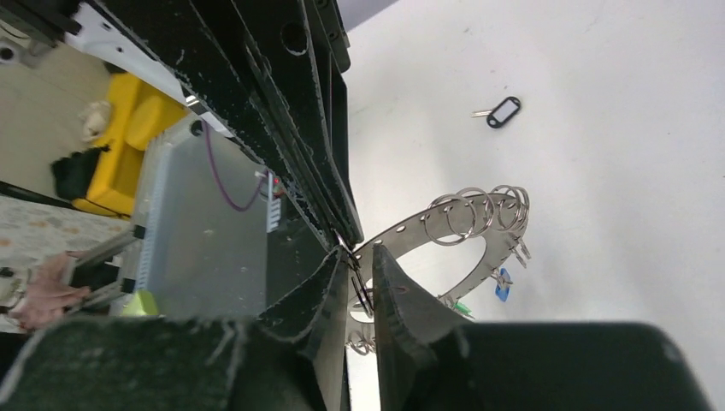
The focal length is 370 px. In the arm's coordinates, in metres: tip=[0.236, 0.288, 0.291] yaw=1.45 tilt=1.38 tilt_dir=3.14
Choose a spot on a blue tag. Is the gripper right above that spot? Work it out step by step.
Blue tag: at (507, 290)
Going straight down, the gripper lands at: (509, 335)
Error right in the image ≈ 0.007 m
Error up in the image ≈ 0.041 m
Image right, in the arm's axes = (cos(yaw), sin(yaw)) = (cos(1.45), sin(1.45)) = (0.121, 0.993)
Image up, in the arm's axes = (-sin(yaw), cos(yaw)) = (-0.993, 0.121)
Move = error right × image right + error up × image up = 0.007 × (0.121, 0.993) + 0.041 × (-0.993, 0.121) = (-0.040, 0.012) m
Target = tip + move = (0.236, 0.288) + (-0.040, 0.012) = (0.196, 0.300) m
Length of the move = √((-0.040)² + 0.012²) = 0.042 m
Lined up (within 0.02 m)? 0.042 ≥ 0.02, so no
